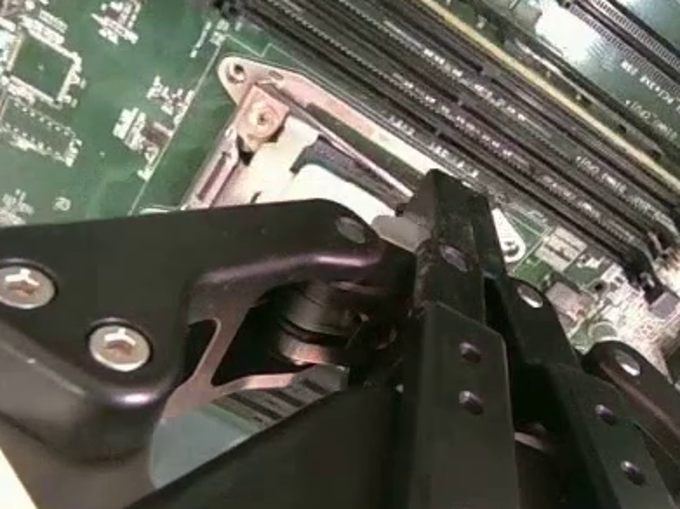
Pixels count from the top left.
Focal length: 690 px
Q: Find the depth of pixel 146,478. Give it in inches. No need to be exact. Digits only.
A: 3
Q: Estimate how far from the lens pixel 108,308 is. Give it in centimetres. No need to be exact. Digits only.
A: 8
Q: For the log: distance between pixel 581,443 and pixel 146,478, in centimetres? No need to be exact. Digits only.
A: 5
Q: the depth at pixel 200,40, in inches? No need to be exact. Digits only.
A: 7
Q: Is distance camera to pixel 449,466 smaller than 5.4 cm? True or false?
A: false
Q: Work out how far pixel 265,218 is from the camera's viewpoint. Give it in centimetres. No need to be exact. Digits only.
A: 10
